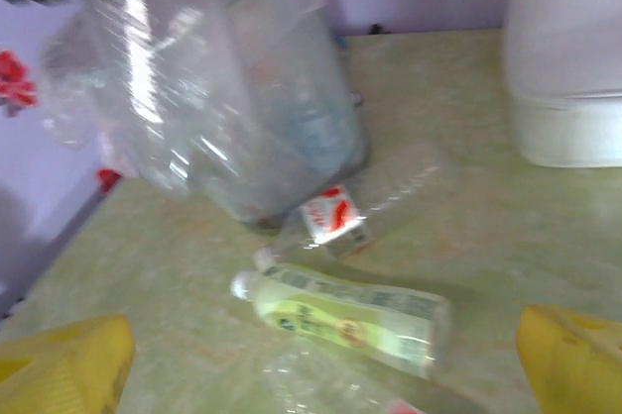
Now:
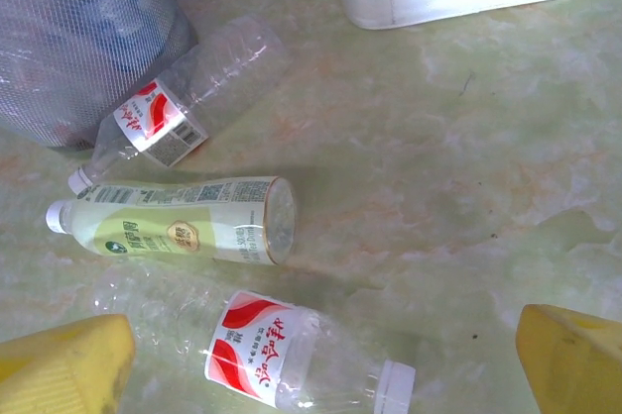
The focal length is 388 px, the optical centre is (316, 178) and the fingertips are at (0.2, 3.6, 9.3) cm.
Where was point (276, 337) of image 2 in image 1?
out of view
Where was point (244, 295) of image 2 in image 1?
[403, 406]
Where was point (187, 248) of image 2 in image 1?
[351, 342]
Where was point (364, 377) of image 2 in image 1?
out of view
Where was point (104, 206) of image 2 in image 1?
[286, 288]
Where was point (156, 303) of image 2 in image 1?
[308, 382]
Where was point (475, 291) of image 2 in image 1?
out of view
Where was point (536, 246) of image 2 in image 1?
out of view
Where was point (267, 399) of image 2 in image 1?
out of view
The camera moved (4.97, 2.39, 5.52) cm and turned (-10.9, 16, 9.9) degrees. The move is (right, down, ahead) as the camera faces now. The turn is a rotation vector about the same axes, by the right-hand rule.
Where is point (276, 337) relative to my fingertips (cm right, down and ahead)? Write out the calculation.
In image 1: out of view, so can't triangulate
Depth ~ 22.9 cm
Right of the camera = (x - centre x) * depth / focal length = (276 - 316) * 22.9 / 388 = -2.4 cm
Down from the camera = (y - centre y) * depth / focal length = (337 - 178) * 22.9 / 388 = 9.4 cm
From the fingertips = (right, down, depth) - fingertips = (-2.4, 9.4, 22.9) - (0.2, 3.6, 9.3) = (-2.6, 5.8, 13.6) cm
Between the fingers? no
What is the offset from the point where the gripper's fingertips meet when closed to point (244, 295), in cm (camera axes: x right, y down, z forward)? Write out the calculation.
In image 1: (403, 406)
Lens distortion: small
Corrected for the turn = (403, 406) rotated by (10.9, -16, -9.9) degrees = (318, 303)
Parallax in x = 318 - 244 = 74 px
Pixels from centre = 318 - 316 = 2 px
Depth = (focal length * move right - pixels from centre * move ahead) / parallax = (388 * 4.97 - 2 * 5.52) / 74 = (1928.36 - 11.04) / 74 = 1917.32 / 74 = 25.9 cm
Right of the camera = (x - centre x) * depth / focal length = (244 - 316) * 25.9 / 388 = -4.8 cm
Down from the camera = (y - centre y) * depth / focal length = (295 - 178) * 25.9 / 388 = 7.8 cm
From the fingertips = (right, down, depth) - fingertips = (-4.8, 7.8, 25.9) - (0.2, 3.6, 9.3) = (-5.0, 4.2, 16.6) cm
Between the fingers? no
